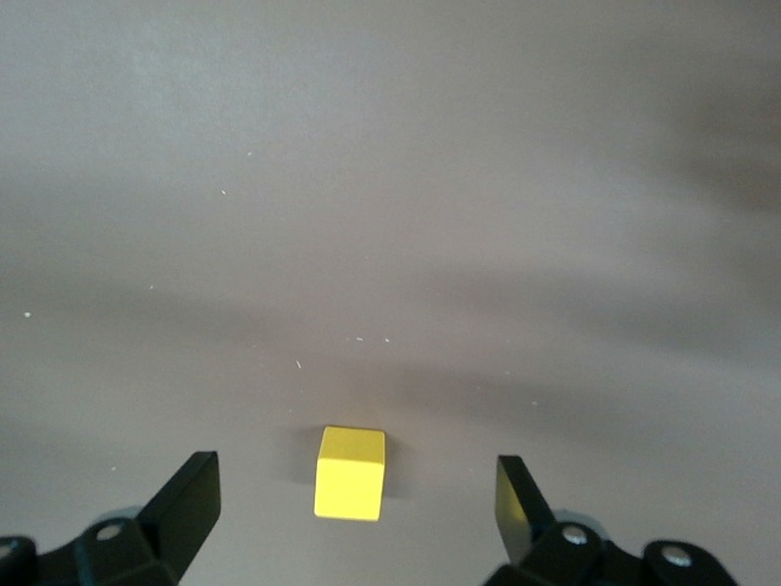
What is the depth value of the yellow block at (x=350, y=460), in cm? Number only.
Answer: 34.9
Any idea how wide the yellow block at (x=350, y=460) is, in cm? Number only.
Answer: 4.9
